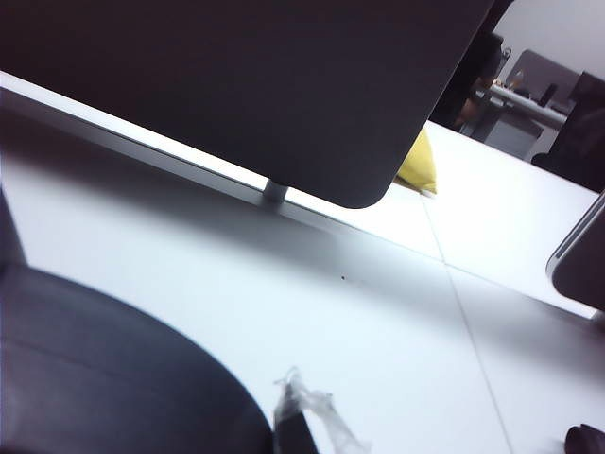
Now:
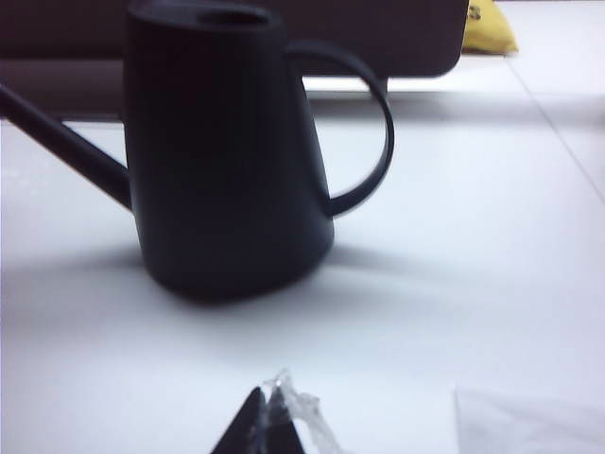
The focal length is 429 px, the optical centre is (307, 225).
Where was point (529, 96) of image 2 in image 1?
[443, 268]
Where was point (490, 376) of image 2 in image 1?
out of view
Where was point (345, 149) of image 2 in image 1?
[184, 299]
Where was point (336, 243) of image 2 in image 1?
out of view
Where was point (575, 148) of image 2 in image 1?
[494, 388]
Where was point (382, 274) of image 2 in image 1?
out of view
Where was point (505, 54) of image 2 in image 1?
[422, 190]
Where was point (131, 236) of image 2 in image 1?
out of view
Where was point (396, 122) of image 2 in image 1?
[279, 261]
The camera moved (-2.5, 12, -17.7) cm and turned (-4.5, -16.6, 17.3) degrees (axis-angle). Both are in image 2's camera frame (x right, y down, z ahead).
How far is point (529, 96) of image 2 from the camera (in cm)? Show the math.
Same point in image 1: (443, 268)
Lens distortion: small
Without the rotation = (443, 268) rotated by (4.5, 16.6, -17.3) degrees = (599, 169)
Disparity in y = 169 - 96 = 73 px
Pixels from centre = 169 - 225 = -56 px
Depth = (focal length * move down - pixels from centre * move ahead) / disparity = (429 * 12 - (-56) * (-17.7)) / 73 = (5148 - 991.2) / 73 = 4156.8 / 73 = 56.9 cm
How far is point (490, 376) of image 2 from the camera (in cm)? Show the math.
Same point in image 1: out of view, so can't triangulate
Depth by eye: about 23.7 cm
